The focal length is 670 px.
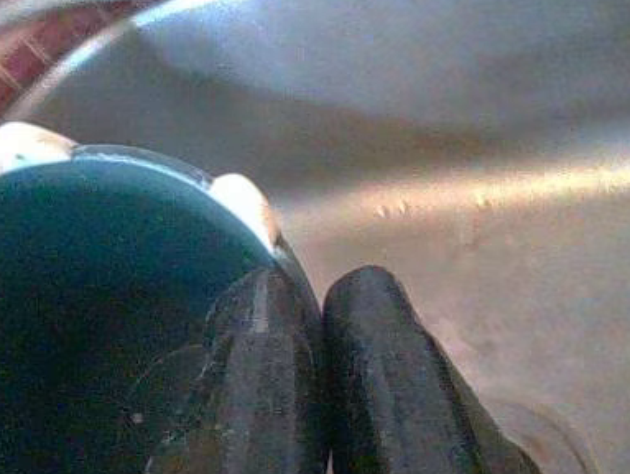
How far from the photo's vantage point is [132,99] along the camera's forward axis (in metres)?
0.28

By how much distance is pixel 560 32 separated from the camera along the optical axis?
8.71 inches

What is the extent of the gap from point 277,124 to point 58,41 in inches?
3.96

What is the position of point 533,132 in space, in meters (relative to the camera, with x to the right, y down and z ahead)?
(0.085, -0.041, 0.268)

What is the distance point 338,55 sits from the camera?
0.25m

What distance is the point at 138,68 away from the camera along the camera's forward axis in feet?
0.90

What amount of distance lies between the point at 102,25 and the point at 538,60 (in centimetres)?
16.9

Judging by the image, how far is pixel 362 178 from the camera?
1.026ft

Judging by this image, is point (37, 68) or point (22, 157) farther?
point (37, 68)

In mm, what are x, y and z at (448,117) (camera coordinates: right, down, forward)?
(52, -47, 270)

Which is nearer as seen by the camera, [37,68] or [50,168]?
[50,168]

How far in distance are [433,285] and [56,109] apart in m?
0.18

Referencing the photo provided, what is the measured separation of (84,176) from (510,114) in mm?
204

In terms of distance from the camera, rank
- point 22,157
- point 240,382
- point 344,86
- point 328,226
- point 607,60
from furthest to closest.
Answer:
point 328,226 > point 344,86 > point 607,60 > point 22,157 > point 240,382

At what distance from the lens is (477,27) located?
0.23 m

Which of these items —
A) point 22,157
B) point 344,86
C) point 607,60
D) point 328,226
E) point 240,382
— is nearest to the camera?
point 240,382

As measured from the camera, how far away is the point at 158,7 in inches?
9.91

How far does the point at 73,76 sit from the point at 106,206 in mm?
201

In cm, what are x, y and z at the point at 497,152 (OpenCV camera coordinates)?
(7.5, -3.5, 28.2)

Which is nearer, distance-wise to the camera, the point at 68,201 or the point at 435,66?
the point at 68,201

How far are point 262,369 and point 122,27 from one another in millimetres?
235

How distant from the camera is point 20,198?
92 mm

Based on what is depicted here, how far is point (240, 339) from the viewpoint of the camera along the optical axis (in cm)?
6.7
